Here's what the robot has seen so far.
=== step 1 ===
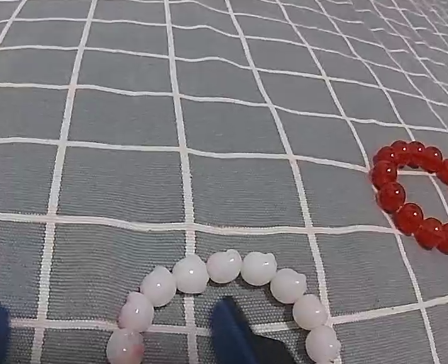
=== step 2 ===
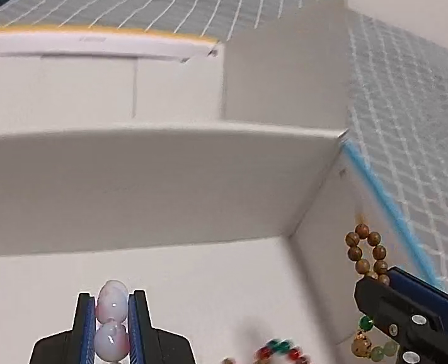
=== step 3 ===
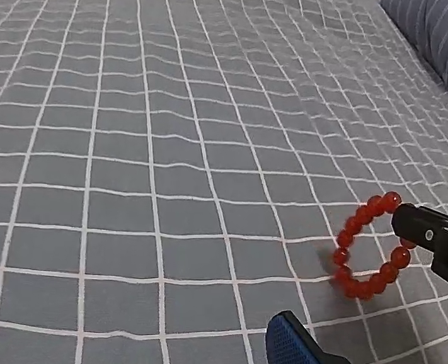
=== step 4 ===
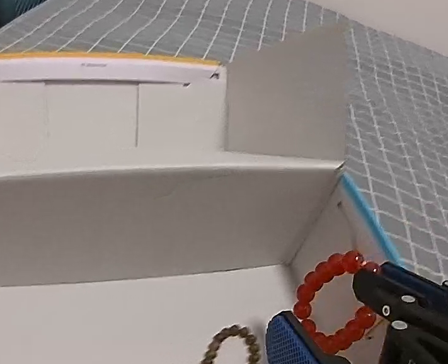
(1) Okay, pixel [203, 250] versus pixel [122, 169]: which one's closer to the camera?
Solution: pixel [122, 169]
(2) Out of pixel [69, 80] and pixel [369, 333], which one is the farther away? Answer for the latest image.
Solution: pixel [69, 80]
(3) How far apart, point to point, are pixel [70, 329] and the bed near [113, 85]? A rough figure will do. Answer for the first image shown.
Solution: about 12 cm
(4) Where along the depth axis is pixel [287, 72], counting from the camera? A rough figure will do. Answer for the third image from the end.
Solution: about 36 cm
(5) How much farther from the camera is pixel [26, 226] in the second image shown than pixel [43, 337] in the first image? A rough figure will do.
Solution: 15 cm
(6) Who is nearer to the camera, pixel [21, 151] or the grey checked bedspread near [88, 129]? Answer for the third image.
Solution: pixel [21, 151]
